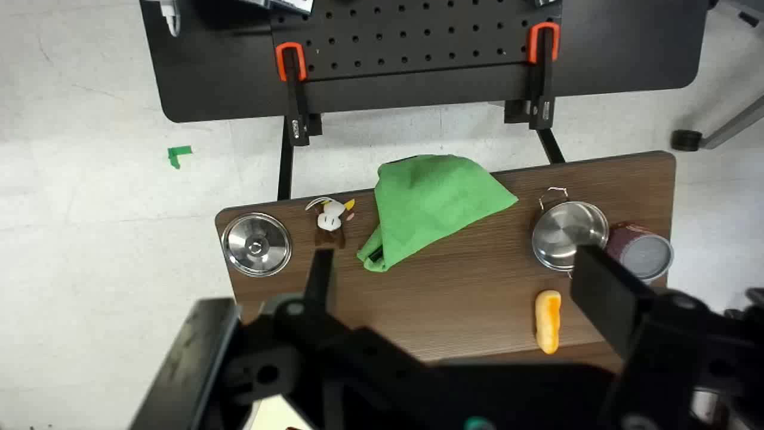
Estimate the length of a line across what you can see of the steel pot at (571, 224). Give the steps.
Actual span ≈ 9.8 cm
Opposite edges: (545, 266), (584, 201)
Apparent span = sqrt((584 - 545)^2 + (266 - 201)^2) = 76 px
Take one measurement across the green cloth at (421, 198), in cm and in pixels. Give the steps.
Actual span ≈ 12.4 cm
Opposite edges: (402, 160), (442, 237)
Apparent span = sqrt((442 - 402)^2 + (237 - 160)^2) = 87 px
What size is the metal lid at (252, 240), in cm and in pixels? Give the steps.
Actual span ≈ 9.7 cm
Opposite edges: (232, 220), (281, 268)
Apparent span = sqrt((281 - 232)^2 + (268 - 220)^2) = 69 px
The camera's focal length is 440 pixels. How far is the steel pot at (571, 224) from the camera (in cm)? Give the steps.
Depth = focal length * actual span / apparent span = 440 * 9.8 / 76 = 56.7 cm
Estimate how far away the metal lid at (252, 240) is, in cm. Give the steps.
Depth = focal length * actual span / apparent span = 440 * 9.7 / 69 = 61.9 cm
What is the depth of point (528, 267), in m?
0.619
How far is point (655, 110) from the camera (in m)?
1.199
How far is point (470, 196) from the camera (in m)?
0.565
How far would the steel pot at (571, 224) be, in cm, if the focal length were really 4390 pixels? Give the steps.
Depth = focal length * actual span / apparent span = 4390 * 9.8 / 76 = 566.1 cm
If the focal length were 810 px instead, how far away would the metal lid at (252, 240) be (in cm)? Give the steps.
Depth = focal length * actual span / apparent span = 810 * 9.7 / 69 = 113.9 cm
